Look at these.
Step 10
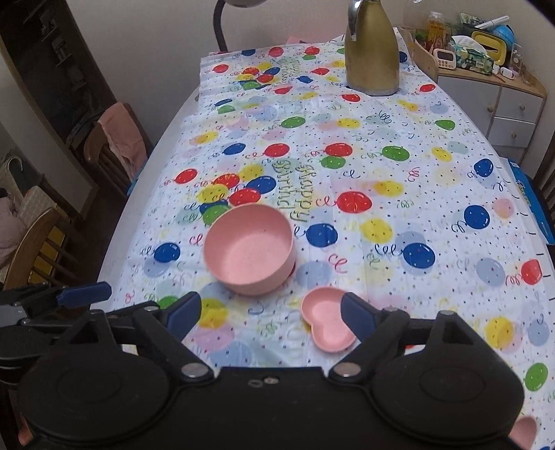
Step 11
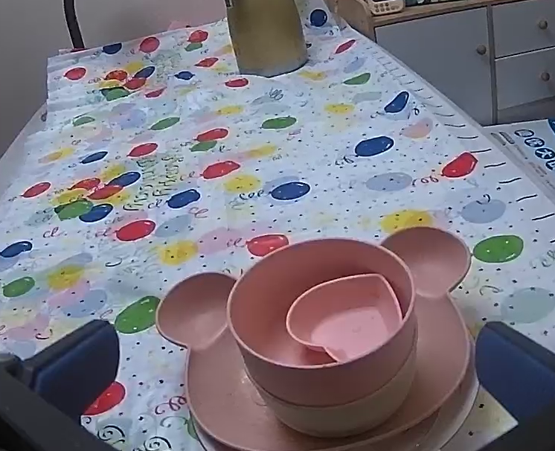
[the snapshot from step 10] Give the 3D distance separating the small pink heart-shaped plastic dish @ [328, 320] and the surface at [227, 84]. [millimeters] 705mm
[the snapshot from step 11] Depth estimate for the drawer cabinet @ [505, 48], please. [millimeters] 1199mm
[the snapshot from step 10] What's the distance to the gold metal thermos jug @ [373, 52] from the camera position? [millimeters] 440mm
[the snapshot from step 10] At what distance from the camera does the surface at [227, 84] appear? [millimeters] 674mm
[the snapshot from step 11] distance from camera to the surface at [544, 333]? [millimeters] 389mm
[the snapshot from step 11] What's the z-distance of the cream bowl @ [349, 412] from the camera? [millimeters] 305mm
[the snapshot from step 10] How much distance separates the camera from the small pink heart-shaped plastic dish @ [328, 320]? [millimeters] 281mm
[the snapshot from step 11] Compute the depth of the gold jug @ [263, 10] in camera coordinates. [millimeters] 964mm
